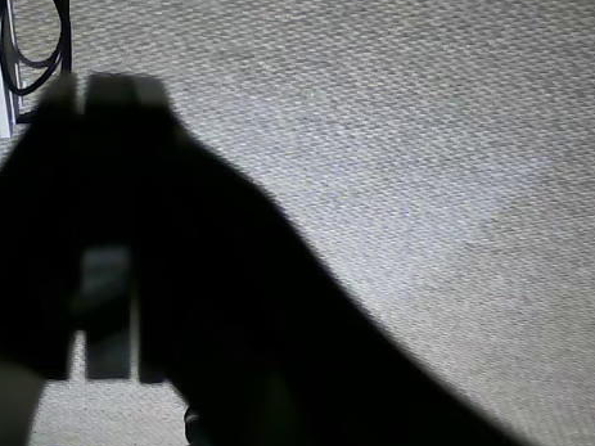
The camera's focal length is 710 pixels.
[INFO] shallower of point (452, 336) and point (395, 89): Point (395, 89).
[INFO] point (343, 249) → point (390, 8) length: 31 cm.
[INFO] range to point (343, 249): 87 cm.
